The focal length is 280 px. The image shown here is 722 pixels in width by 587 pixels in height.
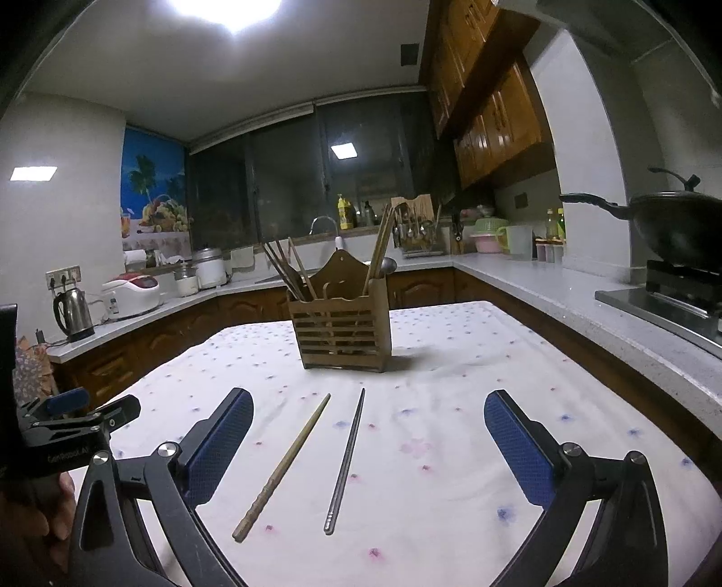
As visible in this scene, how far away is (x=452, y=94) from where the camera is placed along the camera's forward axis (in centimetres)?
115.5

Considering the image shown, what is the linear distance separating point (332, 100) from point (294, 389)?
7.795ft

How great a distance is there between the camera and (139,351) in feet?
3.024

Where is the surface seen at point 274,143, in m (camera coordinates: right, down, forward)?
(-0.805, -1.445, 2.012)

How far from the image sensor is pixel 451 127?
1.505 m

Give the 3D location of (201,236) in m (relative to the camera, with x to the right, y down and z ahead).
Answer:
(-1.569, -0.691, 2.228)

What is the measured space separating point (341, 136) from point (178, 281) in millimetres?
1670

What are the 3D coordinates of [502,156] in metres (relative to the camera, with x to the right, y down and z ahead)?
(0.635, -0.720, 1.053)

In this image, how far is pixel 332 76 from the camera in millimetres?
1531

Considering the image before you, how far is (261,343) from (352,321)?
0.312m

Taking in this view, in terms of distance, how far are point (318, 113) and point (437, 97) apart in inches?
40.24

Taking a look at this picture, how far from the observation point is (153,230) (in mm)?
1672

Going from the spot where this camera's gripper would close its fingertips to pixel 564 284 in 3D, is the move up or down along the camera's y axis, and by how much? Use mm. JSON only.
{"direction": "up", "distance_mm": 100}

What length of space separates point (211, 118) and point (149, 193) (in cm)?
83.2

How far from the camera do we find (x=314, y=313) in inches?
16.64

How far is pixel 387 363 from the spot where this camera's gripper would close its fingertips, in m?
0.310

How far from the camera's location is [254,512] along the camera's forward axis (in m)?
0.168

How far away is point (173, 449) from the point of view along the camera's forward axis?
61 mm

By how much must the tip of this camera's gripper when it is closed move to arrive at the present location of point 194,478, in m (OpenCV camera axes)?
(-0.051, 0.012, -0.071)

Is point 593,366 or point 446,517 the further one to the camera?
point 593,366

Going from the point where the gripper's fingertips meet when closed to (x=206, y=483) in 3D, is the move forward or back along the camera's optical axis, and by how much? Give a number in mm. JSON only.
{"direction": "back", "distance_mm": 66}

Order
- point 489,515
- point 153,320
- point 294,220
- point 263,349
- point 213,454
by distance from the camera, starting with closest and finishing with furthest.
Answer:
point 213,454, point 489,515, point 263,349, point 153,320, point 294,220

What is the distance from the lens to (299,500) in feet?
0.604

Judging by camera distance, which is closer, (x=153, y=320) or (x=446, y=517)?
(x=446, y=517)

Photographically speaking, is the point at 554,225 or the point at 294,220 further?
the point at 294,220

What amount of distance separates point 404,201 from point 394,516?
1830 mm

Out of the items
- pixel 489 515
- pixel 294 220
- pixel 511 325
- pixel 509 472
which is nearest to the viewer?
pixel 489 515
